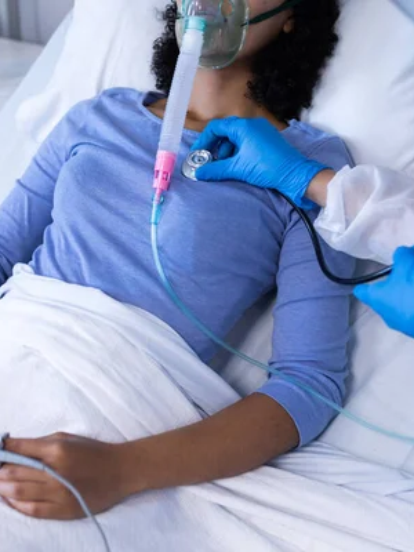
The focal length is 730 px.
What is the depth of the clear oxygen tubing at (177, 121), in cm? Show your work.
Opposite edges: (197, 17), (155, 203)
Physical size ~ 27.1 cm
Size in the image = sqrt((197 - 155)**2 + (203 - 17)**2) = 191 px
Depth = focal length * physical size / size in the image = 730 * 27.1 / 191 = 103.6 cm
